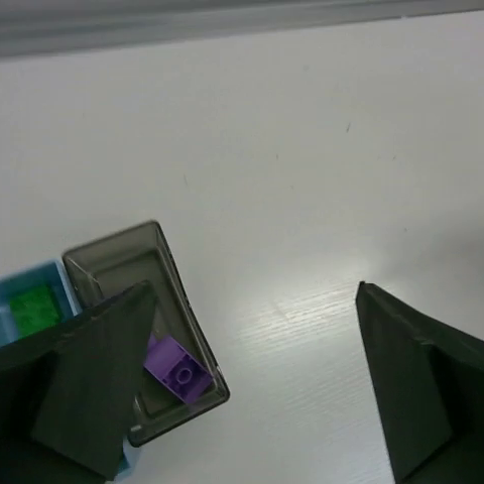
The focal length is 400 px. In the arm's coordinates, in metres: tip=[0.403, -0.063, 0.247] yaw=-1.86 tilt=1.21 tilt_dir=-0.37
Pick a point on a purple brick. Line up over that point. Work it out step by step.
Purple brick: at (170, 363)
Going straight down, the gripper lands at: (213, 343)
Offset right in the picture ≈ -0.038 m
Offset up in the picture ≈ -0.019 m
Picture right, in the arm's axes = (cos(yaw), sin(yaw)) = (cos(-1.86), sin(-1.86)) = (-0.285, -0.958)
Picture up, in the arm's axes = (-sin(yaw), cos(yaw)) = (0.958, -0.285)
Move = offset right · picture right + offset up · picture up = -0.038 · (-0.285, -0.958) + (-0.019) · (0.958, -0.285) = (-0.007, 0.042) m
Goal = tip + move = (0.403, -0.063) + (-0.007, 0.042) = (0.396, -0.021) m
Distance to move = √((-0.007)² + 0.042²) = 0.043 m
Lined up to begin with (within 0.02 m)? 0.043 ≥ 0.02, so no
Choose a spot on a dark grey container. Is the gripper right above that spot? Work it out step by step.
Dark grey container: at (105, 266)
Going straight down, the gripper lands at: (213, 343)
Offset right in the picture ≈ -0.105 m
Offset up in the picture ≈ 0.070 m
Picture right, in the arm's axes = (cos(yaw), sin(yaw)) = (cos(-1.86), sin(-1.86)) = (-0.285, -0.958)
Picture up, in the arm's axes = (-sin(yaw), cos(yaw)) = (0.958, -0.285)
Move = offset right · picture right + offset up · picture up = -0.105 · (-0.285, -0.958) + 0.070 · (0.958, -0.285) = (0.097, 0.081) m
Goal = tip + move = (0.403, -0.063) + (0.097, 0.081) = (0.500, 0.018) m
Distance to move = √(0.097² + 0.081²) = 0.126 m
Lined up (within 0.02 m)? 0.126 ≥ 0.02, so no
